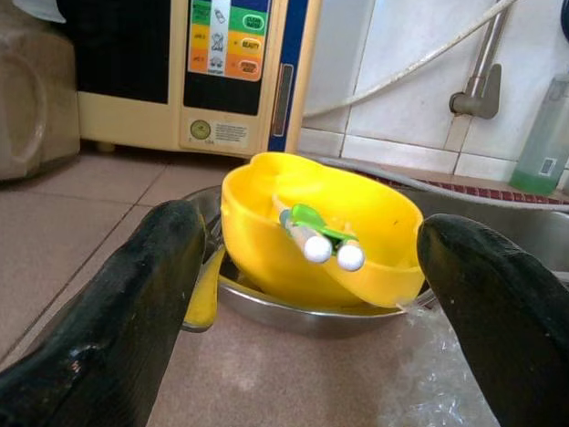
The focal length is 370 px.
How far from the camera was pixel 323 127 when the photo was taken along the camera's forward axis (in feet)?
1.759

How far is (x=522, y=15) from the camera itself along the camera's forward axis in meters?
0.504

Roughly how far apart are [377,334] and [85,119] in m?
0.320

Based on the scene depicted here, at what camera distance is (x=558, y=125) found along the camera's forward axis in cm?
51.1

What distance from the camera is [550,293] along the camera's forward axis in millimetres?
64

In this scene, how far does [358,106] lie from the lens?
530mm

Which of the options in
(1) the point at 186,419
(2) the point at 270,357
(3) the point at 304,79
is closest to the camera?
(1) the point at 186,419

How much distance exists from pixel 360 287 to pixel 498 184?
1.764 feet

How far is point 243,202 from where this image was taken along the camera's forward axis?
212 mm

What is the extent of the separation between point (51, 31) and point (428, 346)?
326mm

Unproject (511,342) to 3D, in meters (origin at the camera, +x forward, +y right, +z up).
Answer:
(0.067, 0.042, -0.024)

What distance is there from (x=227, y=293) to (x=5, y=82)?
0.213 metres

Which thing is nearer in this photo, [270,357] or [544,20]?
[270,357]

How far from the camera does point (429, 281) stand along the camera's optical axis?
98mm

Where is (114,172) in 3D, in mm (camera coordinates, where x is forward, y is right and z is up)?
(334, -154, 37)

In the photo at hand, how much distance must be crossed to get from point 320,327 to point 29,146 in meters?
0.249

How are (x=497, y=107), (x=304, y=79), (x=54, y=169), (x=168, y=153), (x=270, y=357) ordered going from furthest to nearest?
(x=497, y=107)
(x=168, y=153)
(x=304, y=79)
(x=54, y=169)
(x=270, y=357)

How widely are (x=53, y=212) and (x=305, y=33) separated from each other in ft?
0.851

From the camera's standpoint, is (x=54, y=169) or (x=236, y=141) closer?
(x=54, y=169)

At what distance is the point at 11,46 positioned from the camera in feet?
0.783

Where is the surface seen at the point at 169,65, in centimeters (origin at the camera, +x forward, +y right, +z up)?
(33.0, -10.4, 13.3)

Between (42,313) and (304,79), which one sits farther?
(304,79)

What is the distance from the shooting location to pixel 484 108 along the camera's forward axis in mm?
481
